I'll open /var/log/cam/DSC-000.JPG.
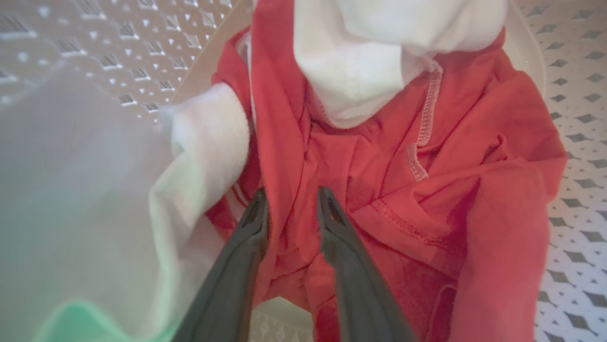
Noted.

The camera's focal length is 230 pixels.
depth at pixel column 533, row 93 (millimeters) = 173
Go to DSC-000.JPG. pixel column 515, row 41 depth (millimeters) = 138
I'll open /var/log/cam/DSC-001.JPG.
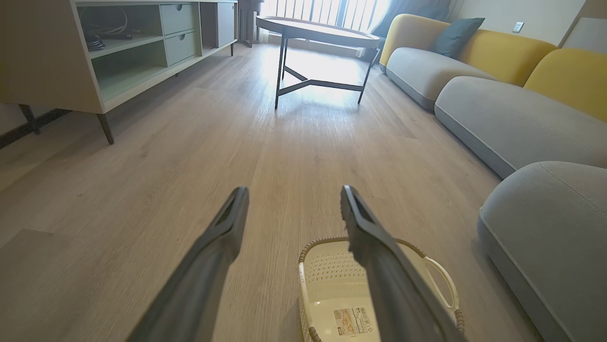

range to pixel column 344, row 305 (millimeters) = 554
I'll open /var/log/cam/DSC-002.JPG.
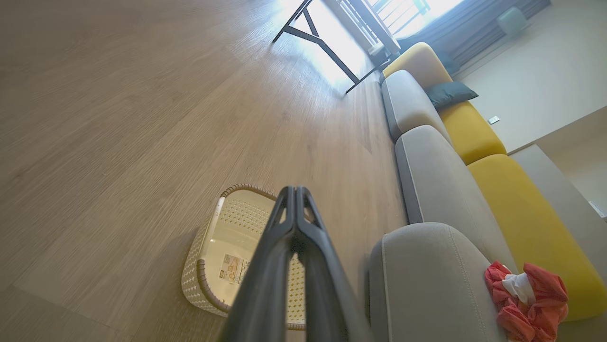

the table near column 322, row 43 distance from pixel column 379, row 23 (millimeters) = 453
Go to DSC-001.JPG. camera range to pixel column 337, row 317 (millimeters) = 529
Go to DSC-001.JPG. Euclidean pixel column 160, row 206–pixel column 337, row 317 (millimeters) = 627
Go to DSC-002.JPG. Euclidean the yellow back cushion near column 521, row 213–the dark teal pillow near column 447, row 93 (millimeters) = 1580
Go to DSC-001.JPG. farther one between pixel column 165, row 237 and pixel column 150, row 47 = pixel column 150, row 47
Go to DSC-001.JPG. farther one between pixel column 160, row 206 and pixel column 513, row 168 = pixel column 513, row 168
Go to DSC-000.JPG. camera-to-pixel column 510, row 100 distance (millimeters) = 168
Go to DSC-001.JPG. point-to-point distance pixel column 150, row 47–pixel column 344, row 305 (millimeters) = 1490
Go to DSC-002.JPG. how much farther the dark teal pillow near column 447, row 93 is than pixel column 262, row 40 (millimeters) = 1278
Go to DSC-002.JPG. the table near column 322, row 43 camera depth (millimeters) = 1558
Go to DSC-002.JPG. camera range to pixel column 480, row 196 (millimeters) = 1371
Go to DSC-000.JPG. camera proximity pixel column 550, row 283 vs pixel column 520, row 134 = pixel column 550, row 283
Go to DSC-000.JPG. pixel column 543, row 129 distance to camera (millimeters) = 176
